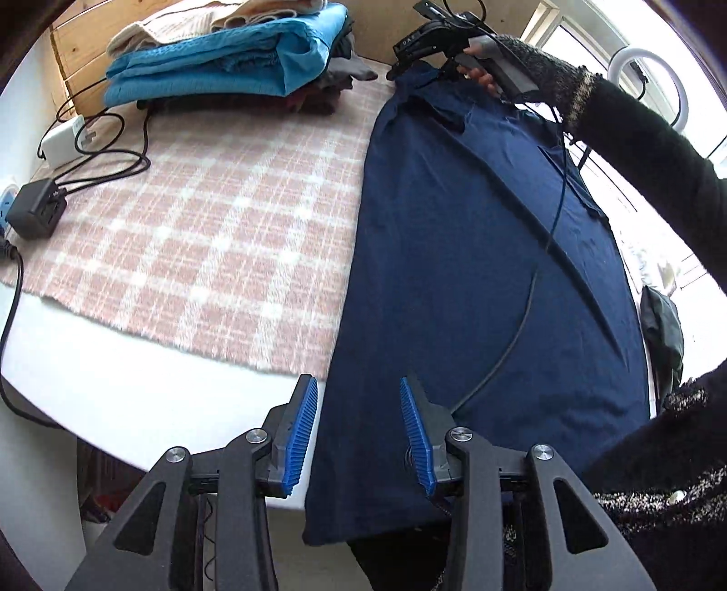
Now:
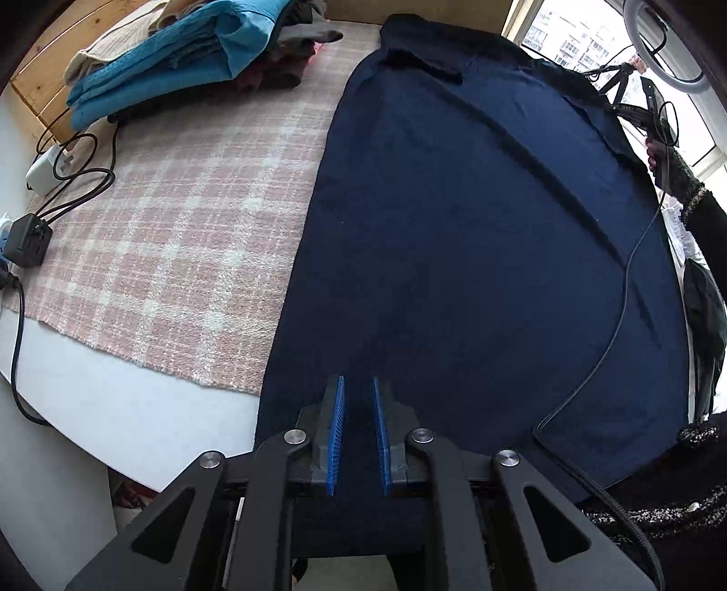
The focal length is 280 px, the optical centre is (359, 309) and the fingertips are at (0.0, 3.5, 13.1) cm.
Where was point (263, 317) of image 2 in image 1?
[320, 311]
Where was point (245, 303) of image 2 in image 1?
[303, 297]
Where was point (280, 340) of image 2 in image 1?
[342, 333]
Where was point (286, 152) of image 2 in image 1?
[328, 174]
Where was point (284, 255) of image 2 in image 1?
[335, 261]
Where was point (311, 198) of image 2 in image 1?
[358, 218]
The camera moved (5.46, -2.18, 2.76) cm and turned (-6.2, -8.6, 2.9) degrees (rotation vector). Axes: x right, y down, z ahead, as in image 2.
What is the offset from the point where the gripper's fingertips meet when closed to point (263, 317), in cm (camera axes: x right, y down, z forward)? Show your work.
Match in image 1: (320, 311)
Lens distortion: small
With the camera's turn undone = (320, 311) rotated by (6.2, 8.6, -2.9) degrees = (362, 282)
Disparity in x = 362 − 263 = 99 px
Pixels from centre = 362 − 359 = 3 px
Depth = (focal length × move right − pixels from centre × move ahead) ÷ disparity = (280 × 5.46 − 3 × 2.76) ÷ 99 = (1528.8 − 8.28) ÷ 99 = 1520.52 ÷ 99 = 15.4 cm
Right of the camera ≈ -5.5 cm
Down from the camera ≈ 0.4 cm
Offset = (right, down, depth) − fingertips = (-5.5, 0.4, 15.4) − (0.0, 3.5, 13.1) = (-5.5, -3.1, 2.3) cm
Between the fingers? no
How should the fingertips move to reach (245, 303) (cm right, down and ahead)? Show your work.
Match in image 1: (303, 297)
Lens distortion: small
With the camera's turn undone = (303, 297) rotated by (6.2, 8.6, -2.9) degrees = (344, 269)
Disparity in x = 344 − 245 = 99 px
Pixels from centre = 344 − 359 = -15 px
Depth = (focal length × move right − pixels from centre × move ahead) ÷ disparity = (280 × 5.46 − (-15) × 2.76) ÷ 99 = (1528.8 − (-41.4)) ÷ 99 = 1570.2 ÷ 99 = 15.9 cm
Right of the camera ≈ -6.9 cm
Down from the camera ≈ -0.4 cm
Offset = (right, down, depth) − fingertips = (-6.9, -0.4, 15.9) − (0.0, 3.5, 13.1) = (-6.9, -3.9, 2.8) cm
Between the fingers? no
